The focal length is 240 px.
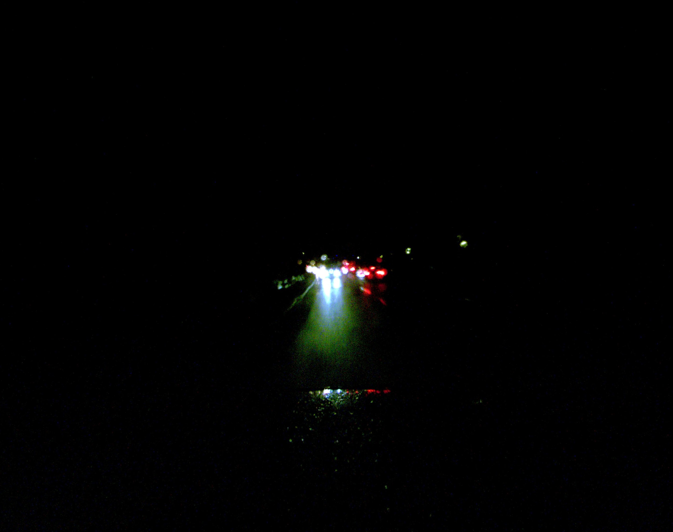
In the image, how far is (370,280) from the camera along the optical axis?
20.5 metres

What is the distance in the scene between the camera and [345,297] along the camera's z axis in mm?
12591

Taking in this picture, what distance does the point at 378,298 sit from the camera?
11.0 meters

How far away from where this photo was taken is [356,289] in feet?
50.7

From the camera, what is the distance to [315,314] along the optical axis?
8.45 m

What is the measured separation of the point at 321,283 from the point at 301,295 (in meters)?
11.0

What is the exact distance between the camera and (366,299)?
11.0 meters

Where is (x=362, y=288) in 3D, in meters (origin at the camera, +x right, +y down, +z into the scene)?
(1.61, 1.33, 15.67)

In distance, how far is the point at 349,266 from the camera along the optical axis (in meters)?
42.7

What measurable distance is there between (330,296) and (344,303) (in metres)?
3.10

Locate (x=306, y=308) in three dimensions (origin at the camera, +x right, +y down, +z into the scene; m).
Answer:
(-1.28, 1.63, 9.69)

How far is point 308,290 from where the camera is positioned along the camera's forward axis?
51.7 feet

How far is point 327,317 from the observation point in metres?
7.71

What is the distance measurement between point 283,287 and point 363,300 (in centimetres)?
674

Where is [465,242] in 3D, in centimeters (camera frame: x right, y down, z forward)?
(3401, -697, 6290)
